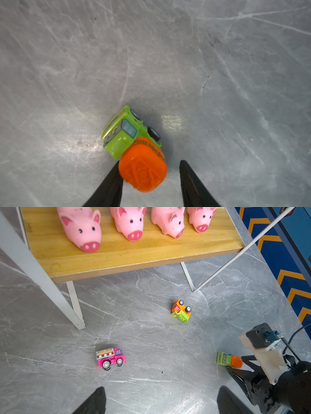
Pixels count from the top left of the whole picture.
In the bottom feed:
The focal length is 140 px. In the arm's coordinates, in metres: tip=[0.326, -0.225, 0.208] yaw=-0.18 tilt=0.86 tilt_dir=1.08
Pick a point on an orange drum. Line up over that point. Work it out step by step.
Orange drum: at (224, 359)
Going straight down, the gripper lands at: (128, 378)
Gap right in the image: about 0.229 m
Gap up in the image: about 0.033 m
Image right, in the arm's axes = (cos(yaw), sin(yaw)) = (cos(-0.18), sin(-0.18)) = (0.984, -0.179)
Image up, in the arm's axes = (-sin(yaw), cos(yaw)) = (0.179, 0.984)
Move = gap right * image right + gap up * image up = 0.229 * (0.984, -0.179) + 0.033 * (0.179, 0.984) = (0.231, -0.009) m
New position = tip + move = (0.326, -0.225) + (0.231, -0.009) = (0.557, -0.234) m
Length of the move = sqrt(0.231^2 + (-0.009)^2) = 0.231 m
Lined up already (within 0.02 m)? 0.231 >= 0.02, so no
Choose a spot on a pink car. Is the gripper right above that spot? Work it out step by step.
Pink car: at (110, 358)
Going straight down, the gripper lands at: (128, 378)
Gap right in the image: about -0.035 m
Gap up in the image: about 0.032 m
Image right, in the arm's axes = (cos(yaw), sin(yaw)) = (cos(-0.18), sin(-0.18)) = (0.984, -0.179)
Image up, in the arm's axes = (-sin(yaw), cos(yaw)) = (0.179, 0.984)
Move = gap right * image right + gap up * image up = -0.035 * (0.984, -0.179) + 0.032 * (0.179, 0.984) = (-0.029, 0.038) m
New position = tip + move = (0.326, -0.225) + (-0.029, 0.038) = (0.297, -0.187) m
Length of the move = sqrt((-0.029)^2 + 0.038^2) = 0.048 m
Lined up (within 0.02 m)? 0.048 >= 0.02, so no
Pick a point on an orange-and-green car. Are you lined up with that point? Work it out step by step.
Orange-and-green car: at (181, 310)
Going straight down, the gripper lands at: (128, 378)
Gap right in the image: about 0.108 m
Gap up in the image: about 0.133 m
Image right, in the arm's axes = (cos(yaw), sin(yaw)) = (cos(-0.18), sin(-0.18)) = (0.984, -0.179)
Image up, in the arm's axes = (-sin(yaw), cos(yaw)) = (0.179, 0.984)
Move = gap right * image right + gap up * image up = 0.108 * (0.984, -0.179) + 0.133 * (0.179, 0.984) = (0.130, 0.112) m
New position = tip + move = (0.326, -0.225) + (0.130, 0.112) = (0.456, -0.113) m
Length of the move = sqrt(0.130^2 + 0.112^2) = 0.172 m
Lined up (within 0.02 m)? 0.172 >= 0.02, so no
